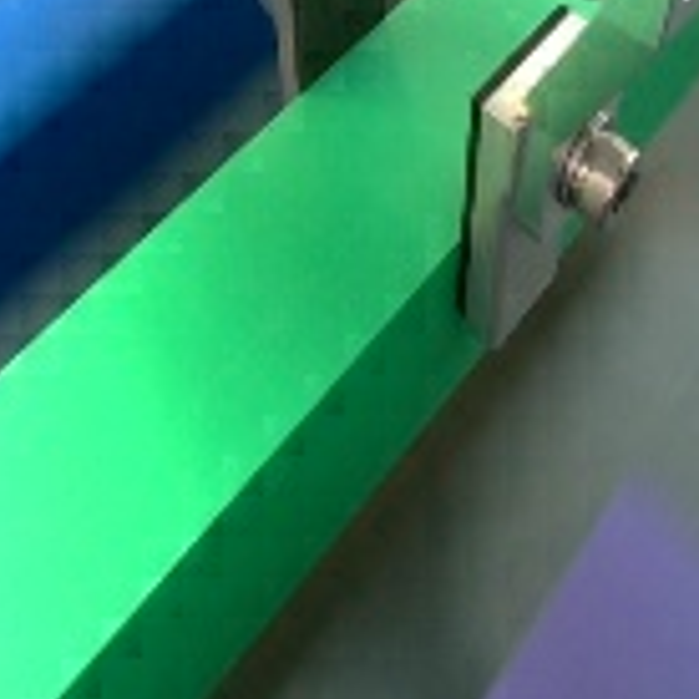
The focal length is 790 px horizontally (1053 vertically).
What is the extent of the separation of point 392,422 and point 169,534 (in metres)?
0.050

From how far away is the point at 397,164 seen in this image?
0.142 m

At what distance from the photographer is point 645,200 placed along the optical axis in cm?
22.1

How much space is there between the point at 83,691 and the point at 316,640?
0.070 m

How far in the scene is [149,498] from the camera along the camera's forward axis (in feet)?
0.373

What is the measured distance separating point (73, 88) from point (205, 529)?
0.112 m

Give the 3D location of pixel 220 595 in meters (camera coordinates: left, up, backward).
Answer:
(0.020, -0.029, -0.125)

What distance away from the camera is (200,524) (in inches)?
4.46

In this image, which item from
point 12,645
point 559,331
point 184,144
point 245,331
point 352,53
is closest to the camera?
point 12,645

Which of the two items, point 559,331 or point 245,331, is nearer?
point 245,331

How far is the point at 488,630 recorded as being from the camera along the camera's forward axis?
169mm

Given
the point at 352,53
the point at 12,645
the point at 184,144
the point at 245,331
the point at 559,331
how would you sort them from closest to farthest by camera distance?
the point at 12,645, the point at 245,331, the point at 352,53, the point at 559,331, the point at 184,144

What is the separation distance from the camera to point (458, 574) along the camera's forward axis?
0.174 m

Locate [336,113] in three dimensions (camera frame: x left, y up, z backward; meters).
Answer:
(0.002, 0.033, -0.147)

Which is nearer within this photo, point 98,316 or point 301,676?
point 98,316

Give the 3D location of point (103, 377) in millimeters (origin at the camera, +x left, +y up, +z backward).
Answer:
(37, -3, -121)

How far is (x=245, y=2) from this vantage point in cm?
22.4

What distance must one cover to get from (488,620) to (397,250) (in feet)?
0.232

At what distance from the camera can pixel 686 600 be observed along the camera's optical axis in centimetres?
10.1

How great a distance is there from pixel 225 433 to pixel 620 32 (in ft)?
0.247

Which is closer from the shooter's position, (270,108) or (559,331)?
(559,331)

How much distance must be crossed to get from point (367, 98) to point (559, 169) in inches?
1.73

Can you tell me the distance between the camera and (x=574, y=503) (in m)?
0.181
